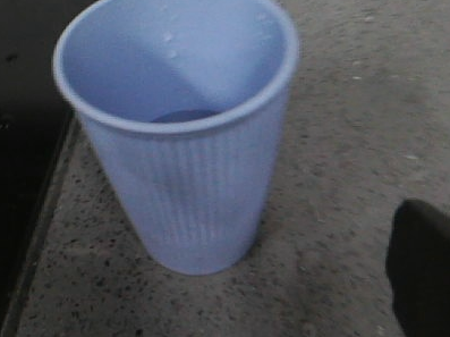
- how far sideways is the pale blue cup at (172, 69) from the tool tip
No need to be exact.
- Left: 8 mm
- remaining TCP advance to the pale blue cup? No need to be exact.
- About 130 mm
